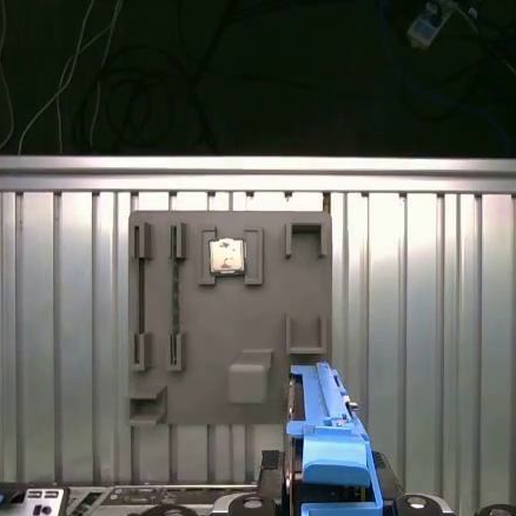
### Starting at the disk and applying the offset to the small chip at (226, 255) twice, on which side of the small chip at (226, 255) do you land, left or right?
left

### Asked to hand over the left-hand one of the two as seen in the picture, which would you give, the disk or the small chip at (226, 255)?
the small chip

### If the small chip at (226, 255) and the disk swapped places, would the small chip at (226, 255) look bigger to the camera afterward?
yes

